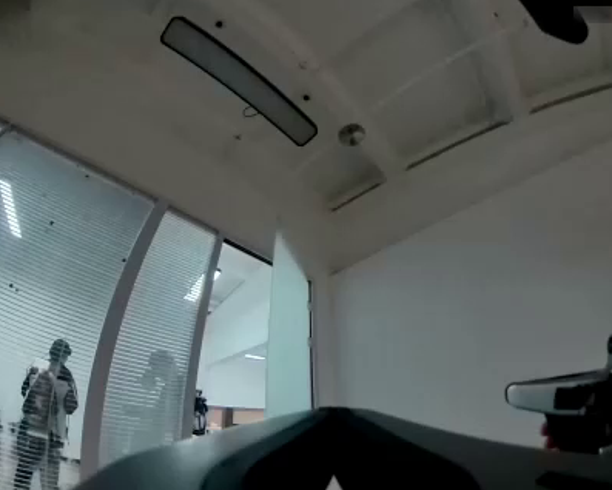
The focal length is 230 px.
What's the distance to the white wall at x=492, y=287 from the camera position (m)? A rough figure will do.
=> 1.2
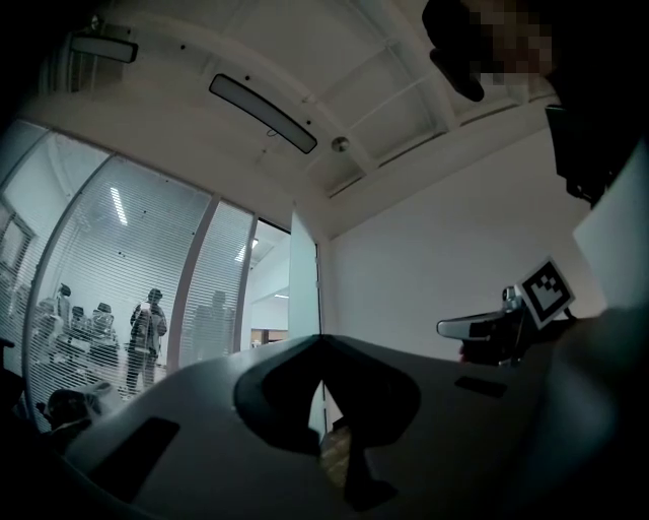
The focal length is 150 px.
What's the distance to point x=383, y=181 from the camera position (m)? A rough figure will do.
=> 2.1
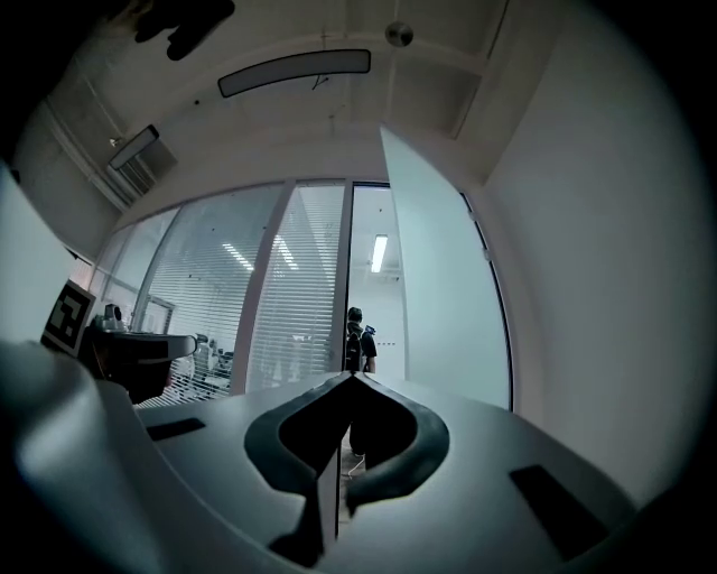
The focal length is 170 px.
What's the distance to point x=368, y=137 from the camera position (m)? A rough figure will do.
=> 1.4
